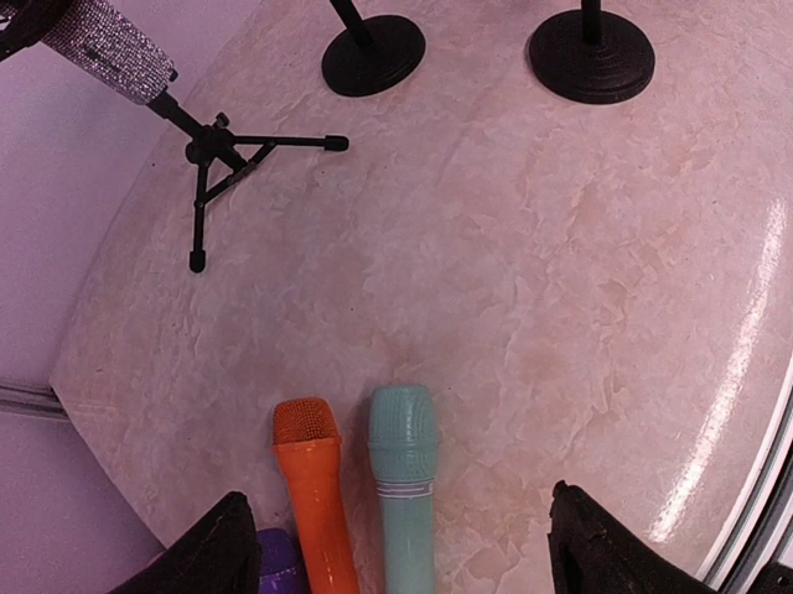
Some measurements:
Which way should the camera turn, right or left, for the stand near (587, 55) to still be visible after whatever is at the centre of the current view has left the frame?
Right.
The stand near (587, 55) lands on which side, left or right, if the image is flipped top-to-bottom?
Right.
